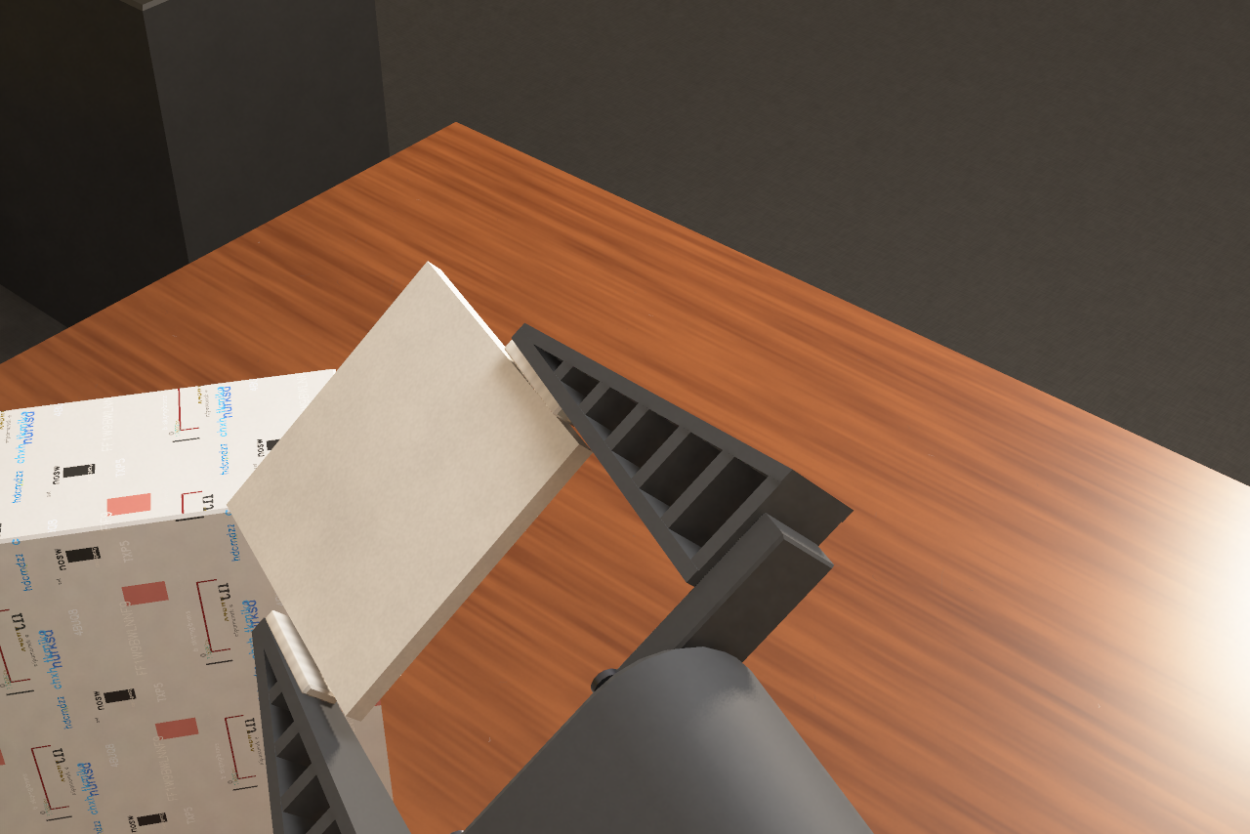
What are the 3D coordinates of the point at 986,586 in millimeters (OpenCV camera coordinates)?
(145, 68, 724)

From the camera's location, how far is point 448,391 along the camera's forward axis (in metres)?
0.325

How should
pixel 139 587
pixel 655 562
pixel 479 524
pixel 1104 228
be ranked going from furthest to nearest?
pixel 1104 228 > pixel 655 562 > pixel 139 587 > pixel 479 524

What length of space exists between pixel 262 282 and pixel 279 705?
0.599 meters

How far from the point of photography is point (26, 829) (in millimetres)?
502

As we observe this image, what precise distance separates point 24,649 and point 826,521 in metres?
0.267

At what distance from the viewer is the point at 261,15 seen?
6.238 ft

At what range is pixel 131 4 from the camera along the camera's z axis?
70.54 inches

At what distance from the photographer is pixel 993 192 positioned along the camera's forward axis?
2515mm

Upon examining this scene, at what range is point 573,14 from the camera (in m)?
2.949

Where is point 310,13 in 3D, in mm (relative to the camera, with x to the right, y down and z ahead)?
(-341, -438, 1953)

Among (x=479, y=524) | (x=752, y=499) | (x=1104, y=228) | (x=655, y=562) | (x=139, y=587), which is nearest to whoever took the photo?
(x=752, y=499)

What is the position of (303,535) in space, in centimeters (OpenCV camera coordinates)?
(-6.0, 2.2, 33.4)

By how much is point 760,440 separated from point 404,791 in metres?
0.240

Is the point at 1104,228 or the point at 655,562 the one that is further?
the point at 1104,228

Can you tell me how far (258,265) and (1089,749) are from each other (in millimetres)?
475

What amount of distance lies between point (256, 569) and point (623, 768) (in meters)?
0.232

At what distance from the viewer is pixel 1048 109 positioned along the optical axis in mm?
2698

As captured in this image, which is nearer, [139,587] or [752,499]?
[752,499]

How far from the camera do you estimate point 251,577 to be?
1.516 feet

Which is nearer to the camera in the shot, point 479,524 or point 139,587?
point 479,524

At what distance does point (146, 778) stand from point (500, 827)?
0.270 metres

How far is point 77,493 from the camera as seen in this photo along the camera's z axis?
1.482 ft
